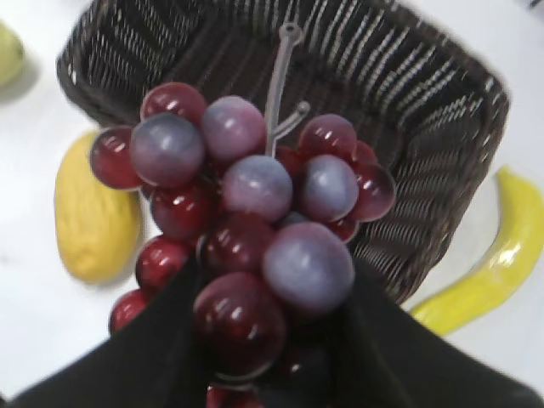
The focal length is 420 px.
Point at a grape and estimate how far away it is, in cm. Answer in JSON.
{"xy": [167, 144], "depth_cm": 10.4}
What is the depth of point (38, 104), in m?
0.41
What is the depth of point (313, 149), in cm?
12.8
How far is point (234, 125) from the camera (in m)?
0.11
